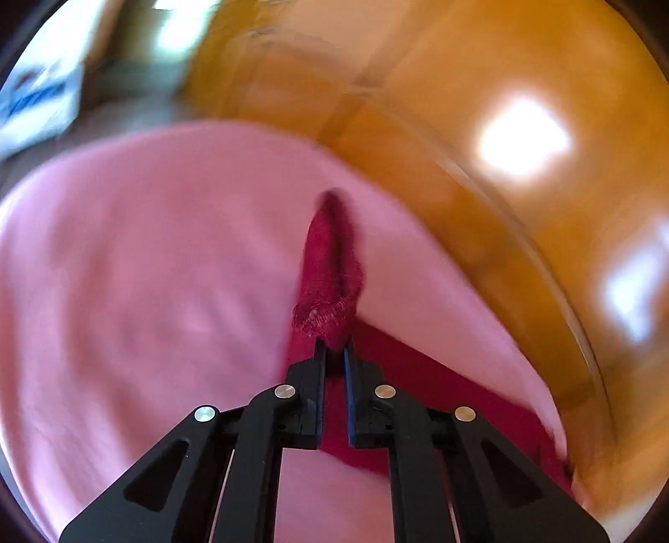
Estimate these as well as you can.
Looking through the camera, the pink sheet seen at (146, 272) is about 14 cm away.
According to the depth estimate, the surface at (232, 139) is 28 cm from the camera.
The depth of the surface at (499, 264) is 37 cm.
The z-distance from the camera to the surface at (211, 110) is 84 cm.
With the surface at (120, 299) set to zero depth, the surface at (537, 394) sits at 20 cm.
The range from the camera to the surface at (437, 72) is 31 cm.
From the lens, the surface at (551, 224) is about 29 cm away.
